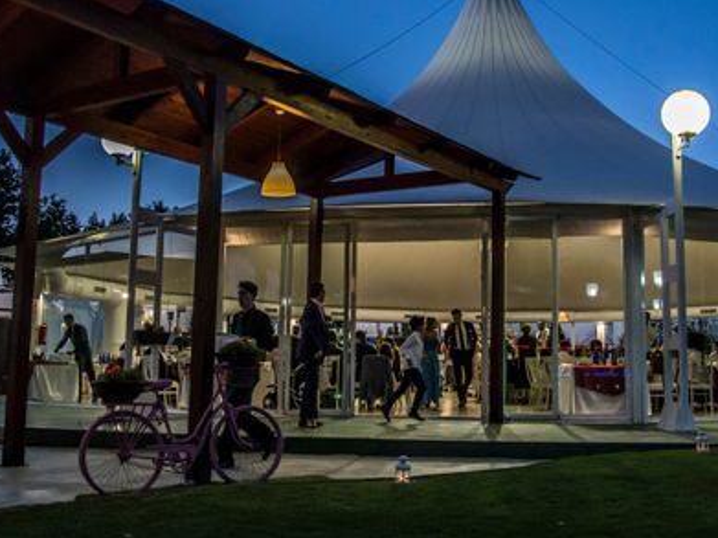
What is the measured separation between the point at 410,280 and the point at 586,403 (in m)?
4.53

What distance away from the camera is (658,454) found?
8337mm

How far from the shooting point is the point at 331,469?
812 centimetres

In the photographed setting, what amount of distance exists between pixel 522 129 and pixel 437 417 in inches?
190

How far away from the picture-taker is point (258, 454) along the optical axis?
7.26 m

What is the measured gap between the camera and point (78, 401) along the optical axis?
51.4ft

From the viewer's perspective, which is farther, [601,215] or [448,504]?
[601,215]

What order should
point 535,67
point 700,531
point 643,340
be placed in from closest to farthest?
point 700,531, point 643,340, point 535,67

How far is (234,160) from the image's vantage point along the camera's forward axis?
1086 cm

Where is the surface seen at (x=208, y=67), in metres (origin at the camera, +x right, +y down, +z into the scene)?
(-1.14, -1.54, 7.12)

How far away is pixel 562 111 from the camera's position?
49.6ft

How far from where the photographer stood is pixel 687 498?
6054mm

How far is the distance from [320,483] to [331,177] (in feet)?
19.6

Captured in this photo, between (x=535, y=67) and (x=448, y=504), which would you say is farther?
(x=535, y=67)

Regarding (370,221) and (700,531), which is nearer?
(700,531)

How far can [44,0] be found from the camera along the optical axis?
597cm

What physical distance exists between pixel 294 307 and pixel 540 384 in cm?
388

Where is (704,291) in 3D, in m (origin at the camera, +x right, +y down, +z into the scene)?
(5.79, 0.37, 15.11)

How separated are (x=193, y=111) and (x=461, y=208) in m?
6.16

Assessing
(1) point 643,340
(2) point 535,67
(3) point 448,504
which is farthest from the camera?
(2) point 535,67

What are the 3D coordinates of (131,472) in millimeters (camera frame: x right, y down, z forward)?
(-1690, 1520, 7044)

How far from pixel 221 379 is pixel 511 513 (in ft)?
8.03

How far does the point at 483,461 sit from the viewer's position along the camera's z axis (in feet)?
29.0
